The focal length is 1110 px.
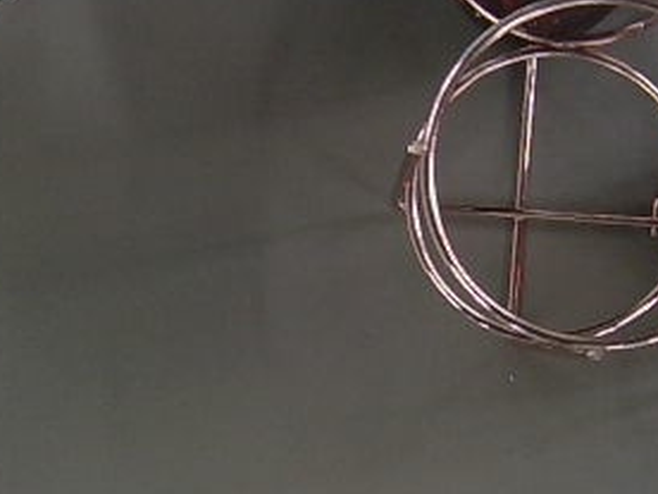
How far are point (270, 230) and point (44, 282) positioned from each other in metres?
0.08

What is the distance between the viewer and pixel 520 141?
0.39 m

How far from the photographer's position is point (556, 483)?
0.38 m

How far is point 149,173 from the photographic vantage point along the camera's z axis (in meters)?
0.39

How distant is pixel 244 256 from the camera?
1.262 ft

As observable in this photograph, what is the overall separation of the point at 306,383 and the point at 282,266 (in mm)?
41

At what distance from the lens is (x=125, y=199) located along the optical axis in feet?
1.27

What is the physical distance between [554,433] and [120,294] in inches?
6.20

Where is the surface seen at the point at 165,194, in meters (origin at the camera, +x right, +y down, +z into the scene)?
(-0.057, -0.018, 0.386)

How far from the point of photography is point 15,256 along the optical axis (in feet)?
1.26

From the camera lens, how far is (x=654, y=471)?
37.9cm

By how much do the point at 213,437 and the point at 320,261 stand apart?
72mm

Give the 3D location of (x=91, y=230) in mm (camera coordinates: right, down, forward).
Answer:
(-82, -6, 386)

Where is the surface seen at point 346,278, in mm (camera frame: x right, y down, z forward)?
(6, 11, 384)

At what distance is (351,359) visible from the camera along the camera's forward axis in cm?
38.2

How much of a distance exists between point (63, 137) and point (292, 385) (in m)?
0.12

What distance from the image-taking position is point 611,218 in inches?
15.06

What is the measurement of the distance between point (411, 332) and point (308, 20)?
0.372 ft
